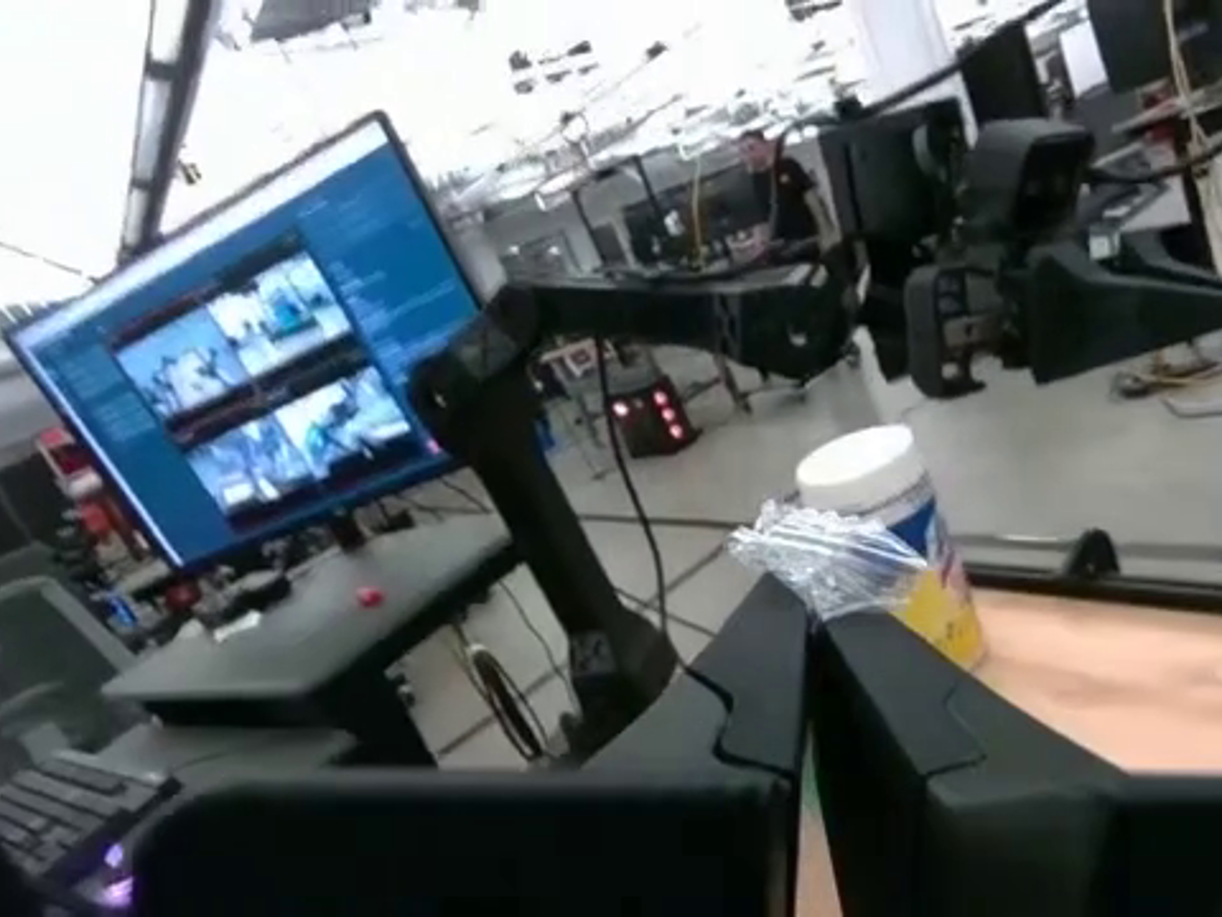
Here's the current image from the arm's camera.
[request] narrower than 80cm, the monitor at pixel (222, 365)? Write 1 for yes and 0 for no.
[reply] 1
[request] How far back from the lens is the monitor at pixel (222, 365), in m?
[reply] 1.115m
